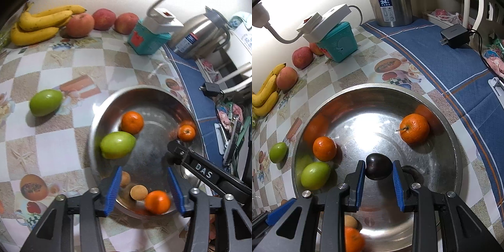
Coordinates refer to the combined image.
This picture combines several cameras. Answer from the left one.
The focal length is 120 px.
**Question:** distance camera the steel bowl at x=95, y=124
**Answer:** 14.5 cm.

**Question:** how wide the green fruit at x=118, y=144 is?
**Answer:** 3.7 cm.

**Question:** The orange at x=158, y=201 is how far from the camera?
**Answer:** 14.9 cm.

**Question:** What's the distance between the steel kettle at x=201, y=42 and the orange at x=158, y=201?
**Answer:** 51.7 cm.

**Question:** Which one is less deep in the scene, the green fruit at x=118, y=144 or the steel kettle at x=201, y=42?
**Answer:** The green fruit.

